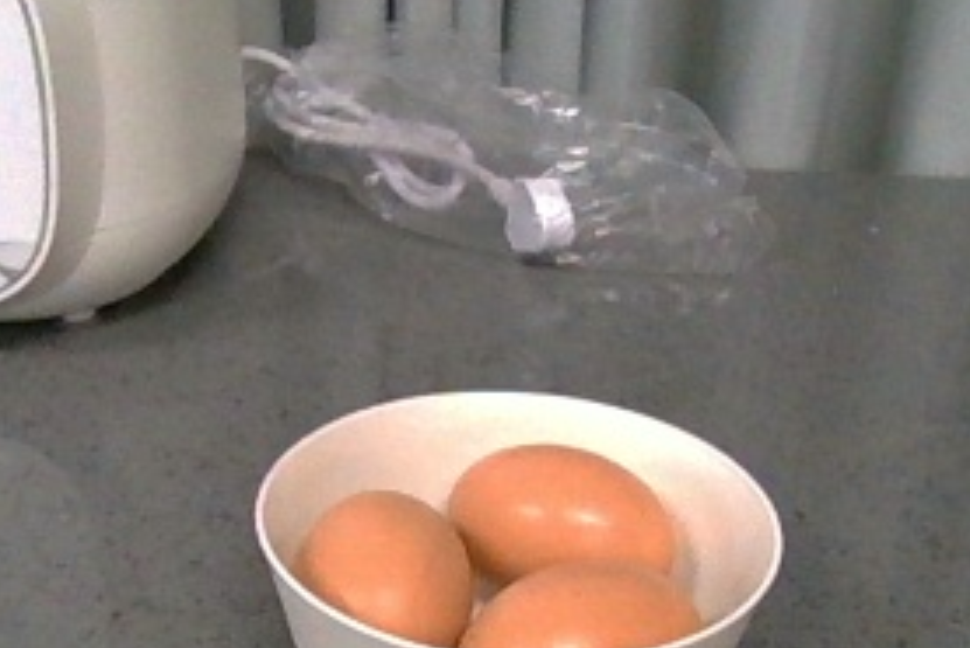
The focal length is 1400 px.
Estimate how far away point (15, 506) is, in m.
0.41
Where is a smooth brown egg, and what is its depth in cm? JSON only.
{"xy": [383, 555], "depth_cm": 31.3}
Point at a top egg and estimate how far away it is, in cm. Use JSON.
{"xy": [534, 509], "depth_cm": 33.9}
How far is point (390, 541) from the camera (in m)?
0.32
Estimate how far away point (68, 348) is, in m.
0.51
